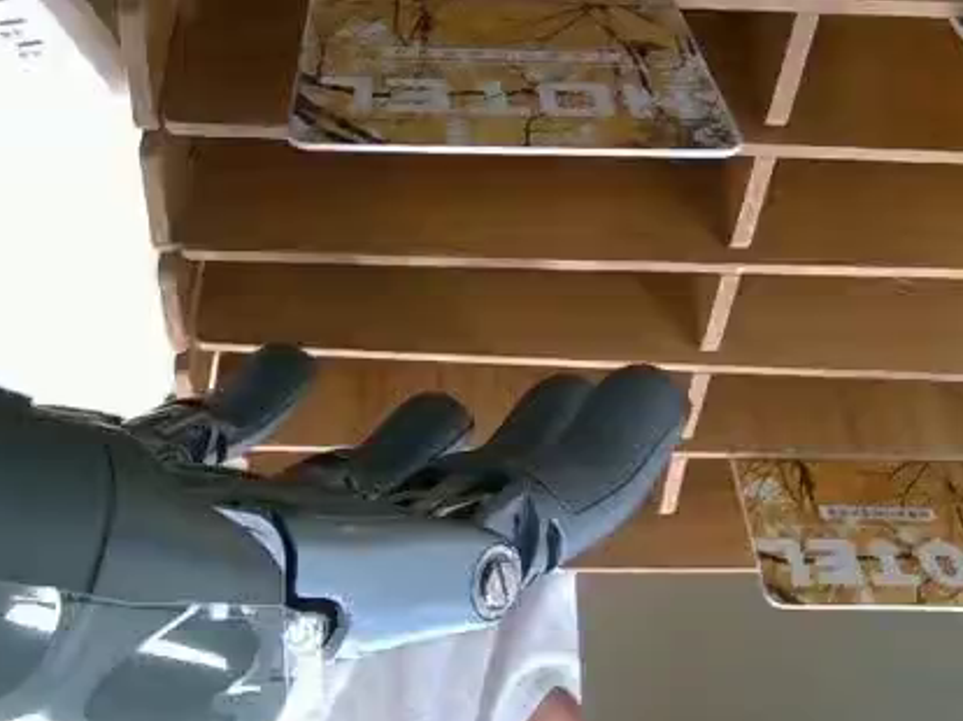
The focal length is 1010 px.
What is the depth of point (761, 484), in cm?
20.9
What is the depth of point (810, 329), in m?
0.20
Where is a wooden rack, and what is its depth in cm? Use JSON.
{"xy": [903, 301], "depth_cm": 20.2}
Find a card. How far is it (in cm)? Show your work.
Location: (431, 75)
Opposite edges: (302, 72), (713, 80)
Size in pixels = √((713 − 302)² + (80 − 72)²) = 411 px
True size ≈ 5.3 cm
Depth = focal length × true size / size in pixels = 1010 × 5.3 / 411 = 13.0 cm
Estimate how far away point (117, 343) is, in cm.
48.6
